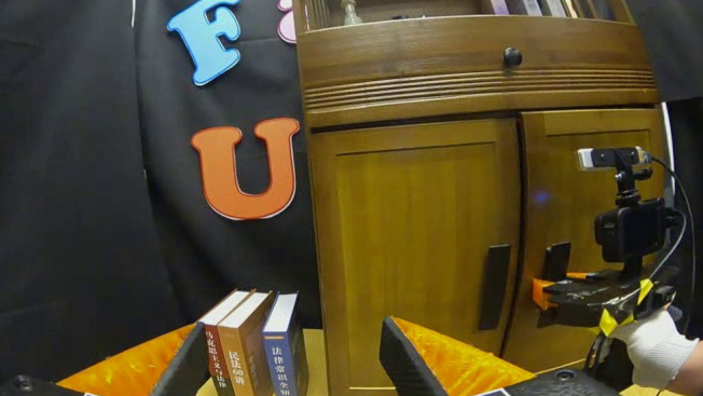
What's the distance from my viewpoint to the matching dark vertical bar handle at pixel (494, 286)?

431 mm

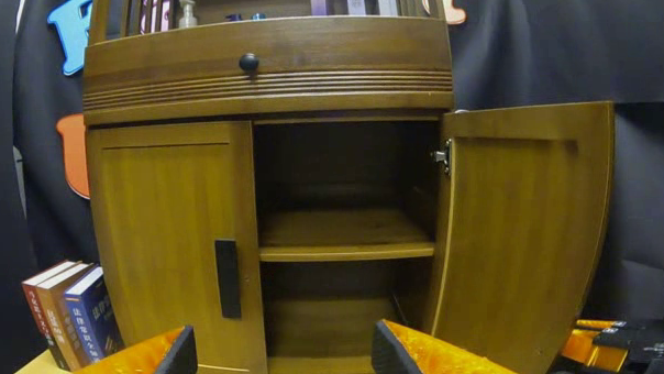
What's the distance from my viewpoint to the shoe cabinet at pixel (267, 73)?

445 mm

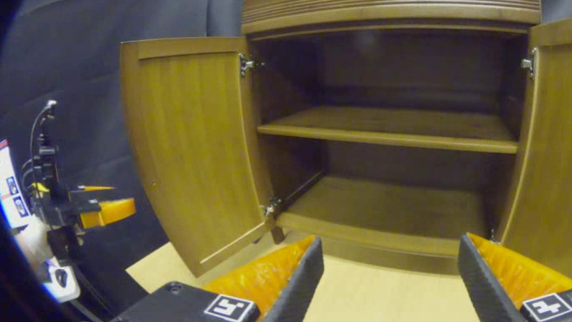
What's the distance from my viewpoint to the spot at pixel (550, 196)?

204 mm

